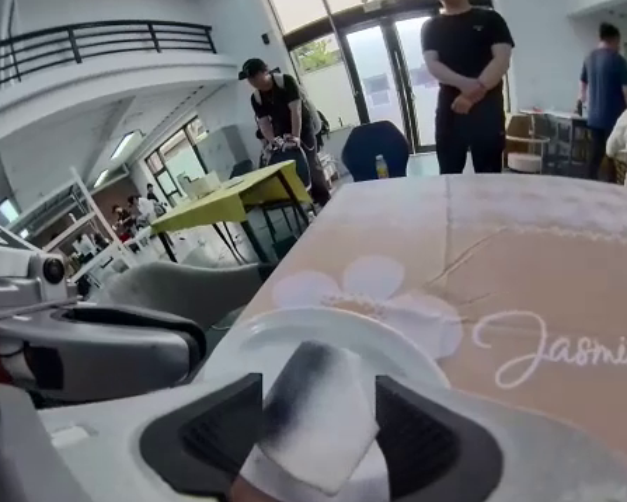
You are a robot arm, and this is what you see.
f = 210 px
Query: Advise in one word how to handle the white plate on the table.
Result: Carefully
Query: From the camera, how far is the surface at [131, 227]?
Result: 3637 mm
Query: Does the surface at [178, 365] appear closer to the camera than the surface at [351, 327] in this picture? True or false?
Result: true
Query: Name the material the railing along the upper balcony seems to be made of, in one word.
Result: Metal
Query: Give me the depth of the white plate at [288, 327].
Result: 164 mm
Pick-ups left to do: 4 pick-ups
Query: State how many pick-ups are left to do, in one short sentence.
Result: There are 4 pick-ups left to do.
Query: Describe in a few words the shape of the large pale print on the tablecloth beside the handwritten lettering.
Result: A flower with rounded petals
